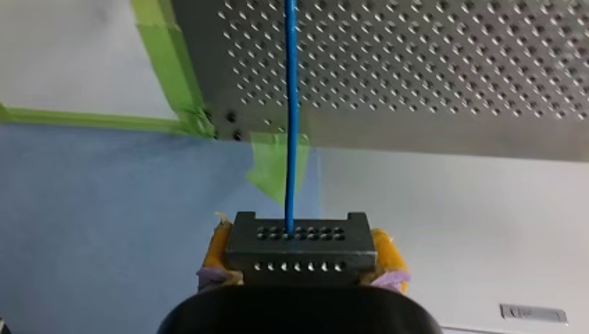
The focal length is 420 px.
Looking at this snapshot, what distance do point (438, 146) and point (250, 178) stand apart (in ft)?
0.728

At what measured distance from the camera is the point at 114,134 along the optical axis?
585mm

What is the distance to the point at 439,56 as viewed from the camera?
0.382 m

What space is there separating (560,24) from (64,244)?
0.754 m

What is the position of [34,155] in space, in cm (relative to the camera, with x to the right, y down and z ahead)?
(-38.5, -3.5, 61.7)

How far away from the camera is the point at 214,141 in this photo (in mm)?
592

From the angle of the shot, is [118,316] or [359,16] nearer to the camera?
[359,16]

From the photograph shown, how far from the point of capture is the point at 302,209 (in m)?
0.660

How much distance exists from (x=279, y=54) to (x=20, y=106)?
1.203 ft

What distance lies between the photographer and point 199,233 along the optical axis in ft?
2.301

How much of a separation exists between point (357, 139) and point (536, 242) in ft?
1.443

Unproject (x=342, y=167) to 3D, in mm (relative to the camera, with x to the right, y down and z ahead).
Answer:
(69, -17, 625)

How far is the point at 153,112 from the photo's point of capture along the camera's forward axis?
0.507 metres

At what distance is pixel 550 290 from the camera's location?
0.830 meters

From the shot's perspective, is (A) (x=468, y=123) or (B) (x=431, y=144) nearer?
(A) (x=468, y=123)

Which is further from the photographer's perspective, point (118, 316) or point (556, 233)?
point (118, 316)

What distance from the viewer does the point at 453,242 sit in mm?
740
